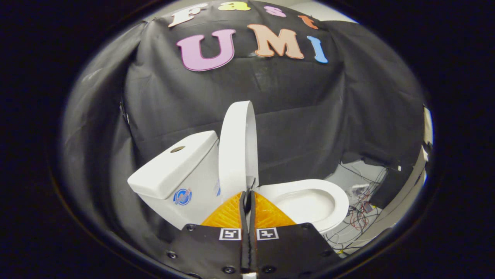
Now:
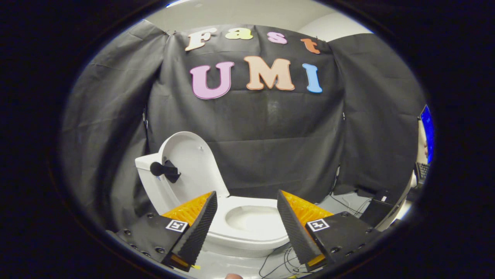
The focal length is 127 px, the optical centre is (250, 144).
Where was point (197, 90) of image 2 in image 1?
[188, 62]
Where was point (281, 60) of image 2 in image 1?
[287, 30]
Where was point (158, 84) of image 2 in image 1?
[135, 66]
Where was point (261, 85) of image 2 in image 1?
[271, 52]
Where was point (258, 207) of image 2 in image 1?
[299, 191]
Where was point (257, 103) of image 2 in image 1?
[267, 72]
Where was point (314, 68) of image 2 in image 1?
[318, 41]
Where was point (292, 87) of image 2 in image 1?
[302, 56]
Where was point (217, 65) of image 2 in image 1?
[214, 33]
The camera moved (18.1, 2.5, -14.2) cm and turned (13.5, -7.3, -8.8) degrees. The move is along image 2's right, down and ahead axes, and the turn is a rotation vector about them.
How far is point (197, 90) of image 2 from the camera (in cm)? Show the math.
Same point in image 1: (188, 62)
Lens distortion: too large to triangulate
Depth by eye ≈ 72.9 cm
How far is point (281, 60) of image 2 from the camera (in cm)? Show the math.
Same point in image 1: (287, 30)
Lens distortion: too large to triangulate
Depth by eye ≈ 70.6 cm
